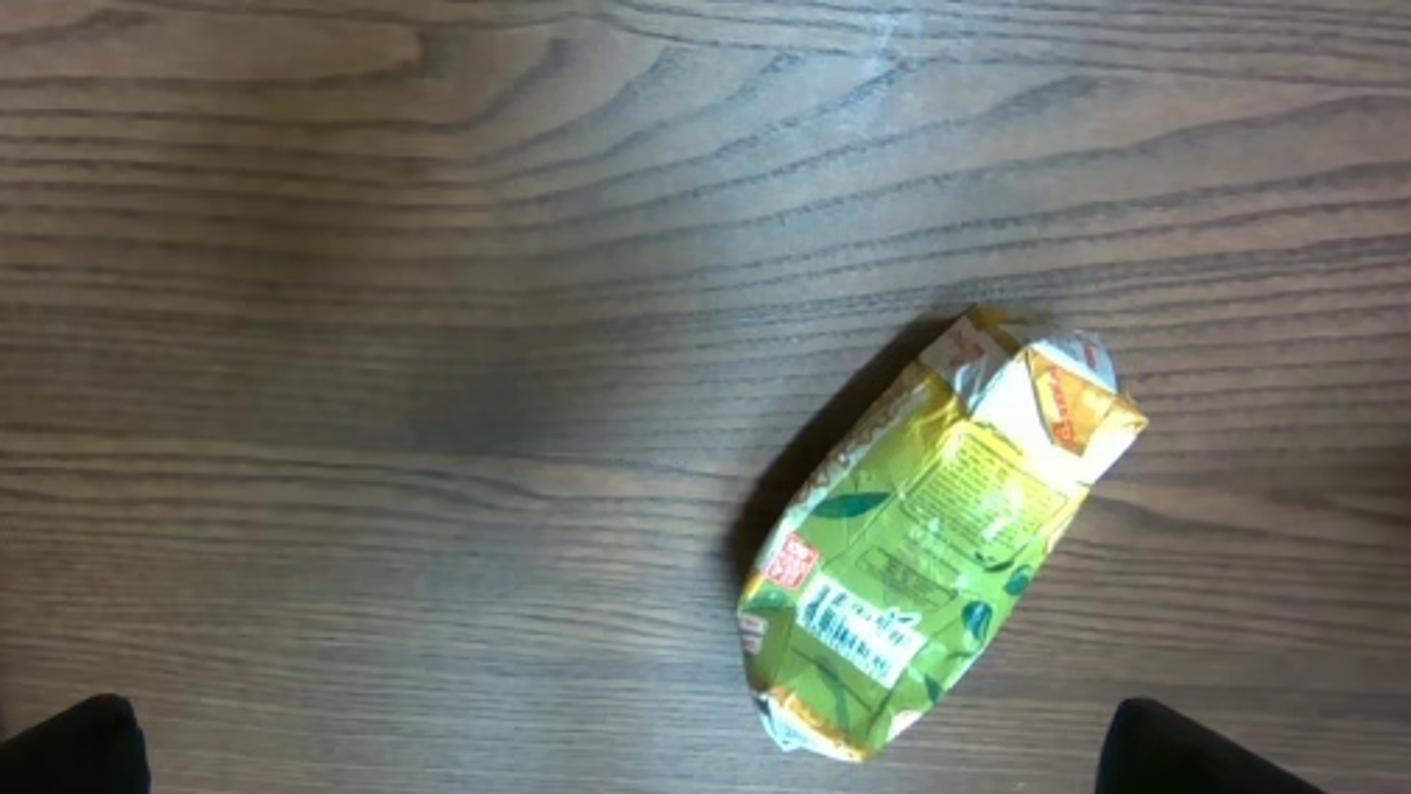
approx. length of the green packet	13.9 cm.
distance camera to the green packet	24.5 cm.
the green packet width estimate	6.4 cm.
